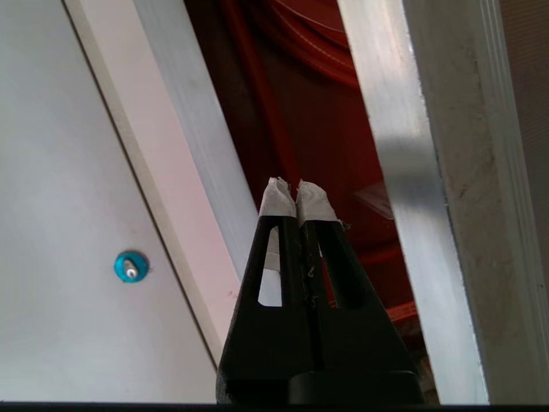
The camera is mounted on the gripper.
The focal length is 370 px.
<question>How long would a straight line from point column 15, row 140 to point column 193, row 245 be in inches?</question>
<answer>10.9 inches</answer>
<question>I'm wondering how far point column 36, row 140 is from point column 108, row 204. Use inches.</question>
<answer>5.0 inches</answer>
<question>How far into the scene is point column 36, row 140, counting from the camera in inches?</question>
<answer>19.0 inches</answer>
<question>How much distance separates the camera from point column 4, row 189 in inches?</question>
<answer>19.4 inches</answer>
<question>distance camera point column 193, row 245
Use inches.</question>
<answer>19.7 inches</answer>
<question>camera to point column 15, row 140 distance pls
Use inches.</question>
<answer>18.9 inches</answer>
